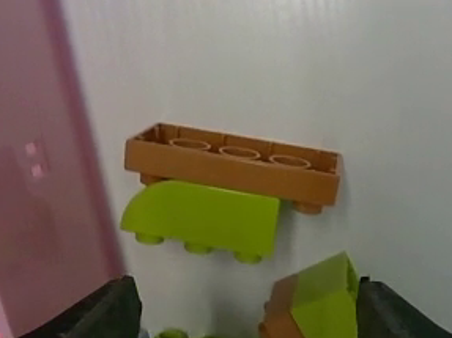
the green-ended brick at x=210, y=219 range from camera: 19 cm.
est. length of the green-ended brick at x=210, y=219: 5 cm.
